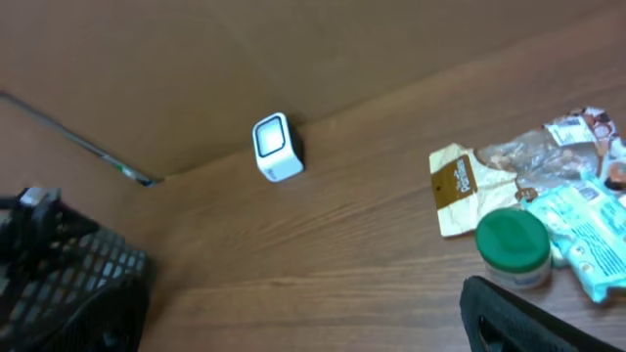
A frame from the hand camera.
[request] Left or right: which way must the jaws travel to line up with the teal packet at (590,230)?
[reply] Right
[request] How far ahead of the fingertips is the green-lidded jar at (514,247), measured along the gripper's pointing direction? Round it. Write numbers in words.
[reply] Seven inches
[request] Along the gripper's axis, how far is the teal packet at (590,230) ahead of the jaws? Round it. Write numbers in words.
[reply] Eight inches
